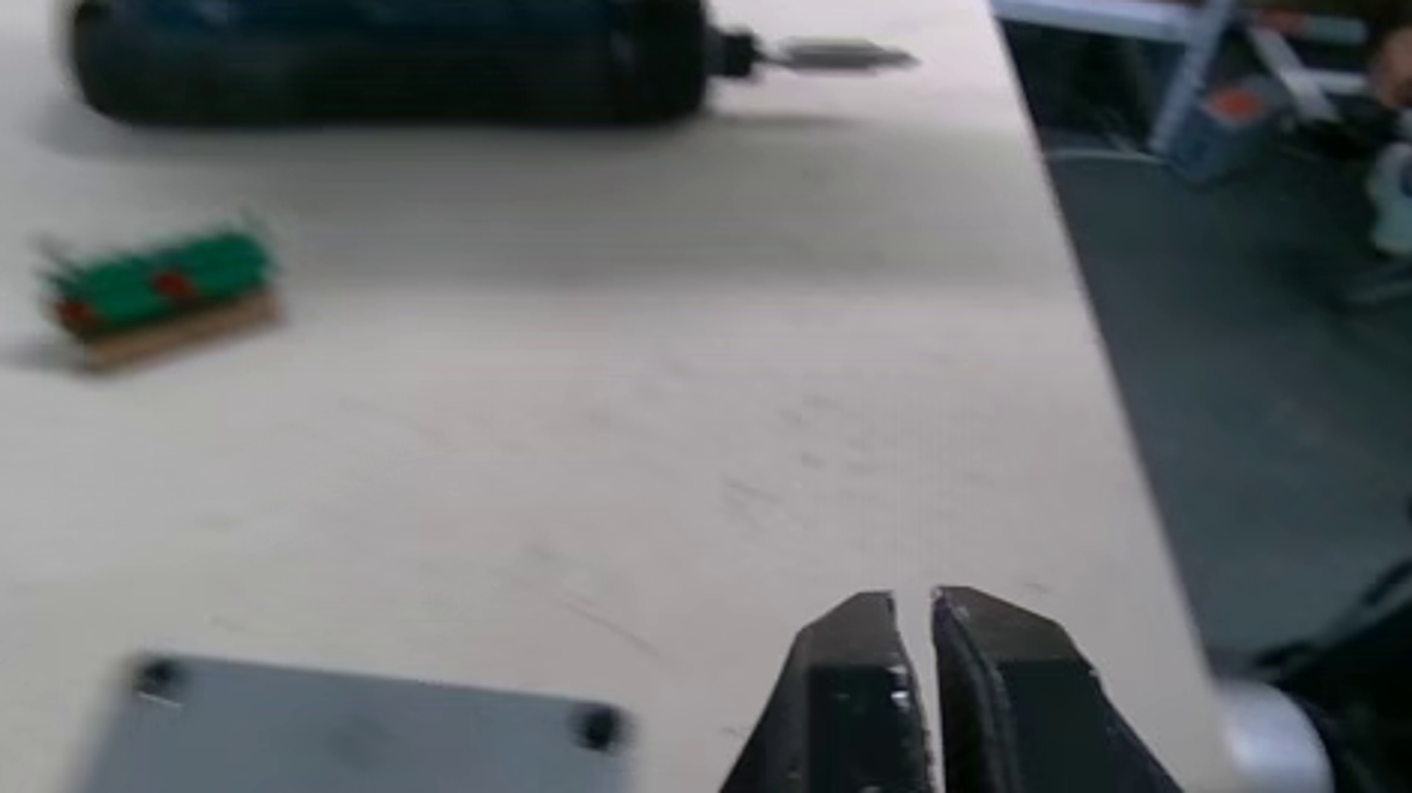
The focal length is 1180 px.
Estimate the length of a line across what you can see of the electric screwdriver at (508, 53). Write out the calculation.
True size ≈ 23.6 cm
Opposite edges: (70, 53), (898, 53)
Apparent size = 898 - 70 = 828 px
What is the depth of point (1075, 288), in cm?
33.6
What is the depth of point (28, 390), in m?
0.250
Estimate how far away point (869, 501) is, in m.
0.271
